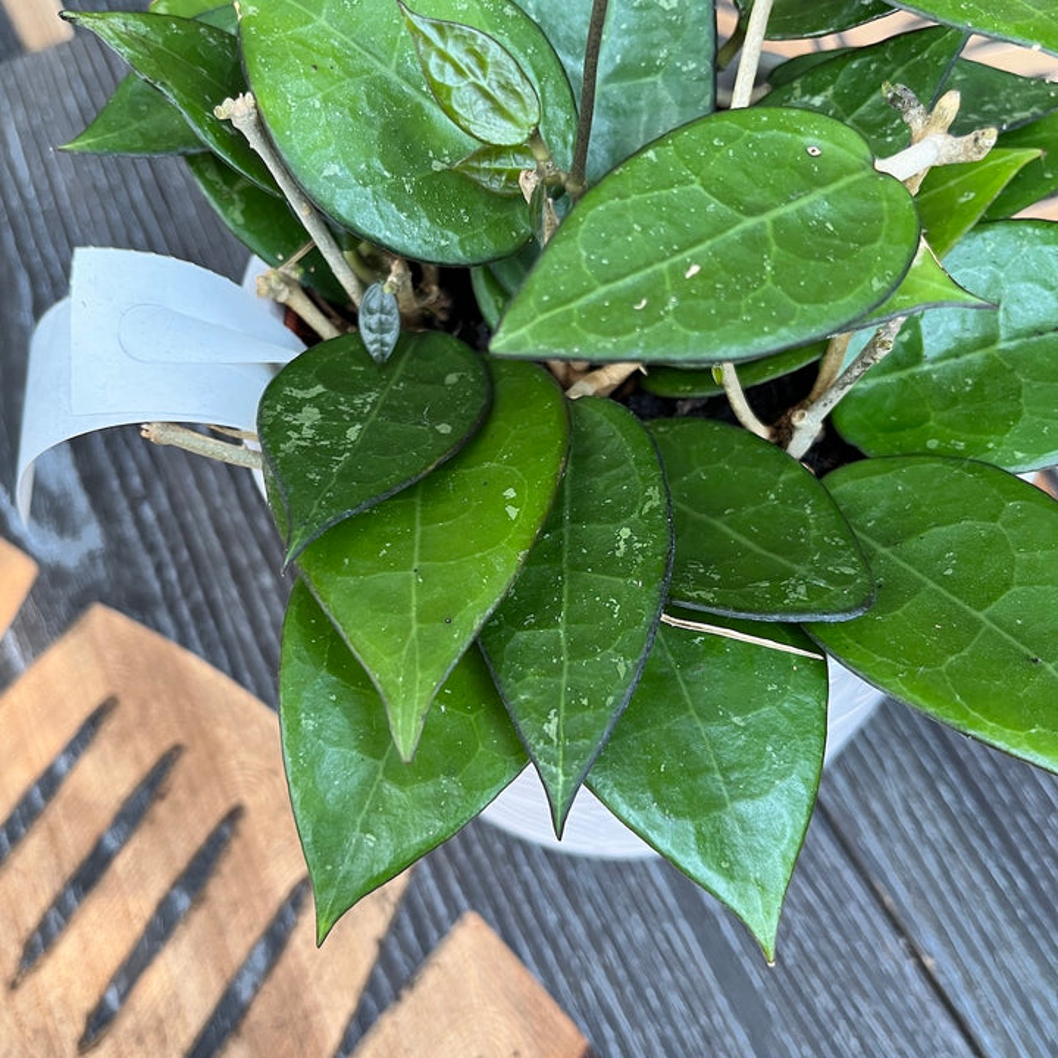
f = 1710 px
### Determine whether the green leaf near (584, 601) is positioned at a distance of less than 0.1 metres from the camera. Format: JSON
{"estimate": false}

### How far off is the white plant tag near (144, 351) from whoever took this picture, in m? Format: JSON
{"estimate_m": 0.342}

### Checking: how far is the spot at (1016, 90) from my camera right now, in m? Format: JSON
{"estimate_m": 0.349}

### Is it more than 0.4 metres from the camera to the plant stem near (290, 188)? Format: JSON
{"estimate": false}

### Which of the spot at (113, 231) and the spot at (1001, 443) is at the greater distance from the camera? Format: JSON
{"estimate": "spot at (113, 231)"}

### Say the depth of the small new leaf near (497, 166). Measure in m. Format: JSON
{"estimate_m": 0.303}

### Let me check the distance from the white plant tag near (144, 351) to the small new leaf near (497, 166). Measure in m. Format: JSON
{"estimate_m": 0.086}

